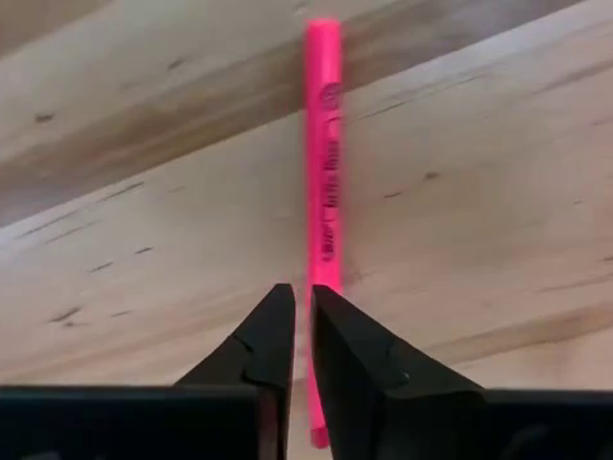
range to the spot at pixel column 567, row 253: 5.2 in
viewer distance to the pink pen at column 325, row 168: 4.6 in
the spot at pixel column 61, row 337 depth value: 5.7 in
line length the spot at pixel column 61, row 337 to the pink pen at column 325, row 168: 4.5 in
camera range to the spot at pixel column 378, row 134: 4.7 in
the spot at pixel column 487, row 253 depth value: 5.2 in
